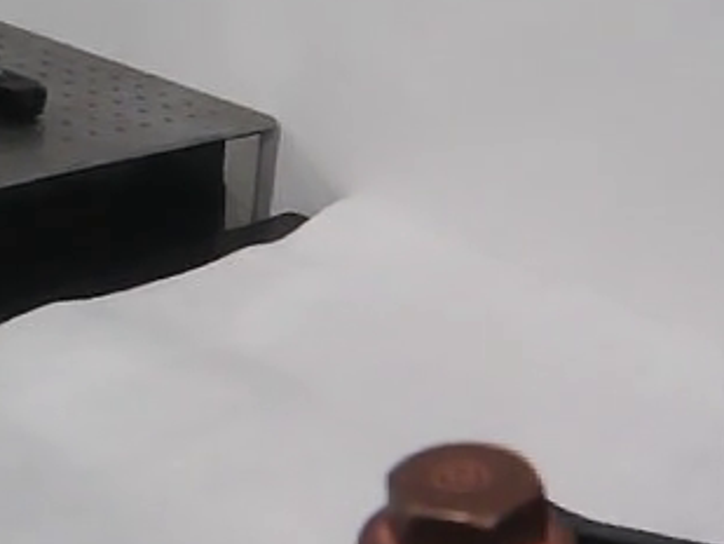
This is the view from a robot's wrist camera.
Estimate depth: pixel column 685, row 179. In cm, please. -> 74.8
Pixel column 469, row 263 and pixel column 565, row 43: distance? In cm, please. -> 17.2
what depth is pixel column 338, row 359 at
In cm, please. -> 67.2
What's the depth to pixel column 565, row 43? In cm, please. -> 77.0
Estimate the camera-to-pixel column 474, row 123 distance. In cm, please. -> 82.4
